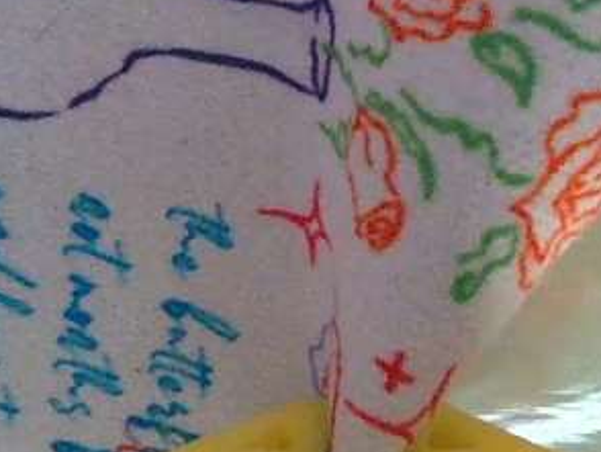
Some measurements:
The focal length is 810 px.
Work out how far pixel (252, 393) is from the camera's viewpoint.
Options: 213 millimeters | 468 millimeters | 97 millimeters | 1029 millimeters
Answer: 97 millimeters
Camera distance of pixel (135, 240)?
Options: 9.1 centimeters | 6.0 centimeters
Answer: 9.1 centimeters
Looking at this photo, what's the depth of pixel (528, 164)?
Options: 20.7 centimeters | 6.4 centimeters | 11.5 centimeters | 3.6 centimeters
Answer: 6.4 centimeters
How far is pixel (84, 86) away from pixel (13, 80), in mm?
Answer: 7 millimeters
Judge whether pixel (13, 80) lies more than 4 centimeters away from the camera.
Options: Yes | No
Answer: Yes
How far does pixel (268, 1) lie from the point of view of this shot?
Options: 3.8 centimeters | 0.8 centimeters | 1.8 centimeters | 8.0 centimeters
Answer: 8.0 centimeters
